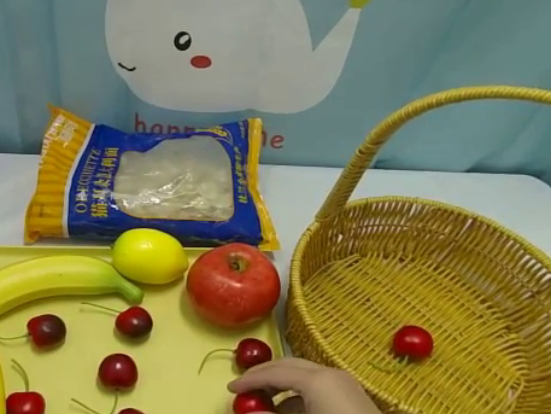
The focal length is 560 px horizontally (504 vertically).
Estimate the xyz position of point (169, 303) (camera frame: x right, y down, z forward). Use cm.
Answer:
(-10.1, 10.2, 52.3)

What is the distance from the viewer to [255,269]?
493 mm

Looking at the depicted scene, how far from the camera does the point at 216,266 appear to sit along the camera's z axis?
1.592 ft

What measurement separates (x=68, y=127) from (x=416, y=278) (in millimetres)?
405

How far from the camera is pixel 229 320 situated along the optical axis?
1.609 ft

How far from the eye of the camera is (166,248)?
1.682ft

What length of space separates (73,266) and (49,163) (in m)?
0.138

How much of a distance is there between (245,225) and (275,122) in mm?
168

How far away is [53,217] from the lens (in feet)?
1.721

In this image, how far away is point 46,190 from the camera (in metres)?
0.528

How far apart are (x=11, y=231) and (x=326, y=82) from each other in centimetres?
38.0

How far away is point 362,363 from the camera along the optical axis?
0.522 metres

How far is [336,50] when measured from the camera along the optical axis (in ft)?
1.971

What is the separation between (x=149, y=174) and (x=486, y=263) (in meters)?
0.353

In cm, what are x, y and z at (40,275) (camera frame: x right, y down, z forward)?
(-20.6, 6.7, 46.4)

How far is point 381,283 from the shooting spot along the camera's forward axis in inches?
23.53

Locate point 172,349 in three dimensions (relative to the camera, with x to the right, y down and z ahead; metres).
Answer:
(-0.091, 0.141, 0.488)
